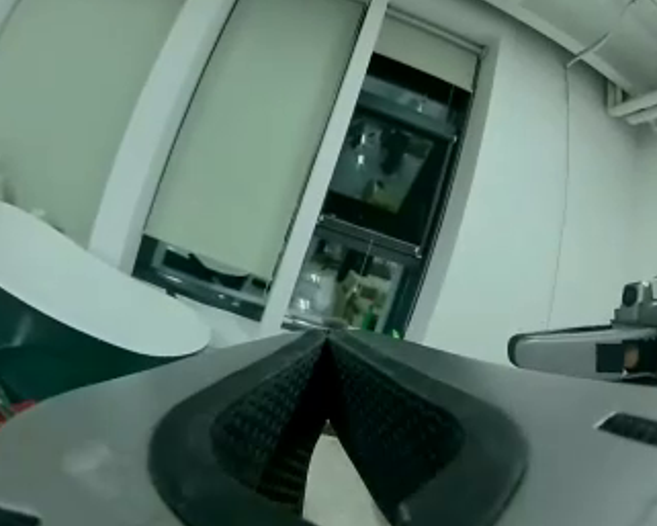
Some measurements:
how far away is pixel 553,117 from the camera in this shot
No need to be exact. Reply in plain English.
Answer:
I'd say 1.6 meters.
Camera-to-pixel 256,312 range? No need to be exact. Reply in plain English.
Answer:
1.8 meters, roughly.
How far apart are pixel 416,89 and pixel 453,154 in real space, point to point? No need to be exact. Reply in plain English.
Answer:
Somewhere around 0.5 meters.
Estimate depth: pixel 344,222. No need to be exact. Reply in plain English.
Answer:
1.8 meters from the camera.
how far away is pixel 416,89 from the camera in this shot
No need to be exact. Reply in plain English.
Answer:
I'd say 1.7 meters.
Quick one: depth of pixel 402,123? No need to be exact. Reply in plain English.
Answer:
It's about 1.7 meters away.
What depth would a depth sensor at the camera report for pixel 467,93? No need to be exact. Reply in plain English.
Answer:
Pixel 467,93 sits about 1.7 meters away.
